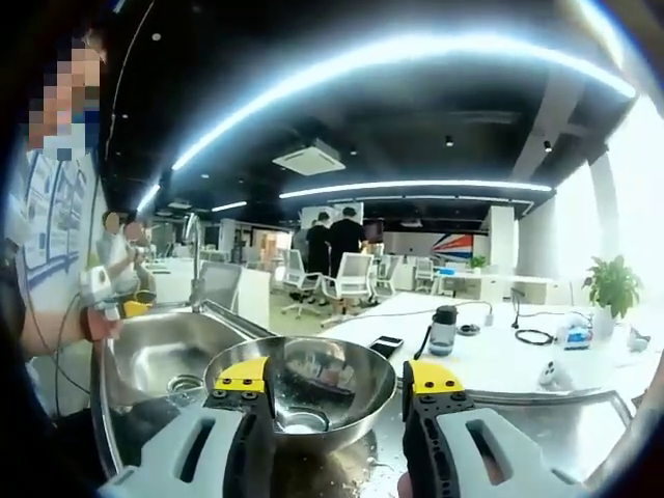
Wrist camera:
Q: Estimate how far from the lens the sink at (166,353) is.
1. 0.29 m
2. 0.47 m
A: 2. 0.47 m
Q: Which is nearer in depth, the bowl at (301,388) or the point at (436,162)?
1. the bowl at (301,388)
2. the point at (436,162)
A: 1. the bowl at (301,388)
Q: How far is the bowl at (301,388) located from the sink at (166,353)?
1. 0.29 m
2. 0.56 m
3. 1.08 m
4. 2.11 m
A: 2. 0.56 m
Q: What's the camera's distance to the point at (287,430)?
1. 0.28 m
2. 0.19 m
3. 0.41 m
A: 2. 0.19 m
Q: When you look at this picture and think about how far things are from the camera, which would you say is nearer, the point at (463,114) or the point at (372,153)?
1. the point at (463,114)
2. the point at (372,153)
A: 1. the point at (463,114)
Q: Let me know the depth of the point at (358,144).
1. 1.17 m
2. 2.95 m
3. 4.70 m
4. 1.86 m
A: 2. 2.95 m
